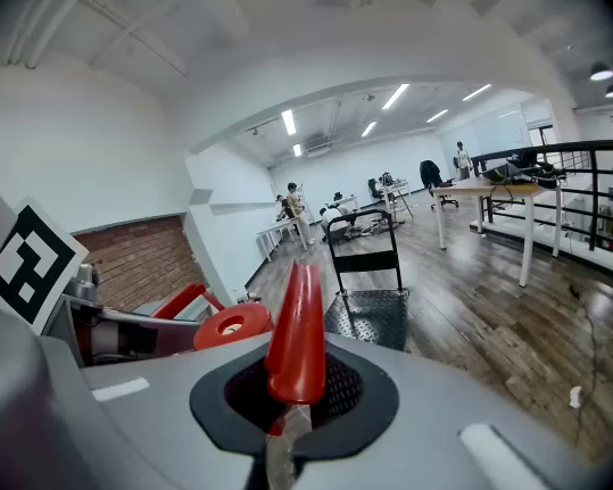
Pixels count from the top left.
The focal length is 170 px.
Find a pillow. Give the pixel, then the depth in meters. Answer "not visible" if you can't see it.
not visible

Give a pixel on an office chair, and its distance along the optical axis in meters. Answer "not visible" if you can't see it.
(431, 174), 3.06 m

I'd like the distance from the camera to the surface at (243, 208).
3.51 m.

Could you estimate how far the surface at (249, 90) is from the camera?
1.44 m.

